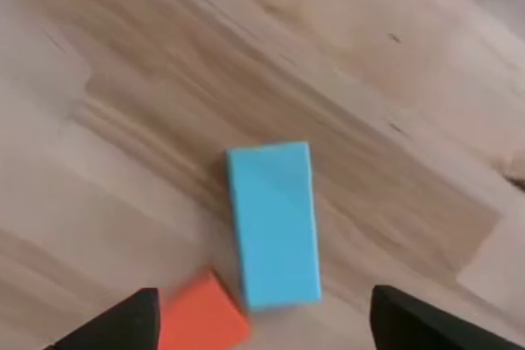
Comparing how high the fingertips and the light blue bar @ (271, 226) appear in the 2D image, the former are lower.
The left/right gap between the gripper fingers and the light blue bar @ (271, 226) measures 0.6 cm to the right.
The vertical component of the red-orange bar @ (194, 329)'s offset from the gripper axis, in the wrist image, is 4.3 cm down.
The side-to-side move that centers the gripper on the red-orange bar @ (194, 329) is 2.4 cm to the left.
